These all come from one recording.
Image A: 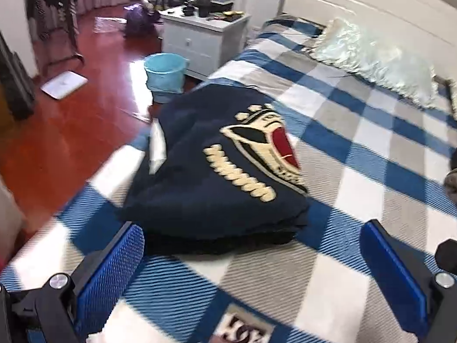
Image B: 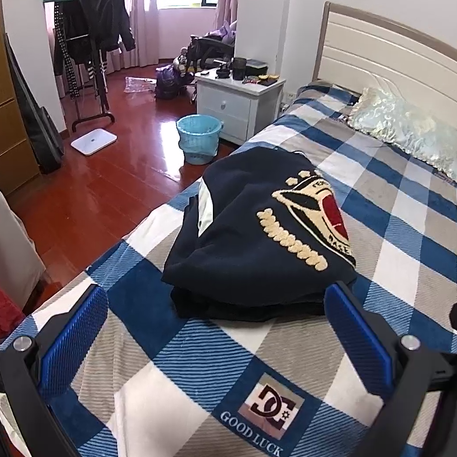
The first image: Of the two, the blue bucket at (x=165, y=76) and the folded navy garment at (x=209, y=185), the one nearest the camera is the folded navy garment.
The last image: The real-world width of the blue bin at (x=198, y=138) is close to 236 mm.
